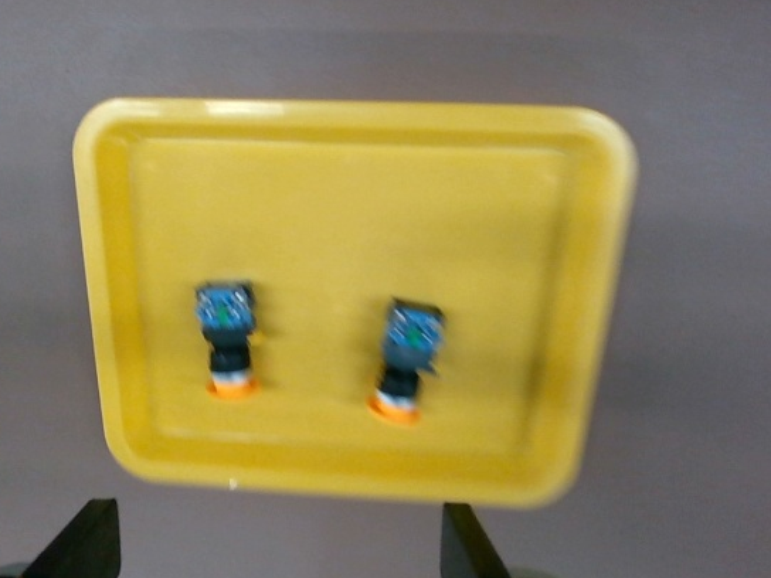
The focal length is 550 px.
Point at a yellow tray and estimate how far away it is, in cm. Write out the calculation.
Pixel: (484, 213)
Opposite edges: (90, 293), (609, 308)
Span in the image = sqrt((609 - 90)**2 + (308 - 293)**2) = 519 px
Real span ~ 33.4 cm
Distance = focal length * real span / span in the image = 550 * 33.4 / 519 = 35.4 cm
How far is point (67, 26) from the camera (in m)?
0.335
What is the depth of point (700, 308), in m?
0.357
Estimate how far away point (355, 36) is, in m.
0.324
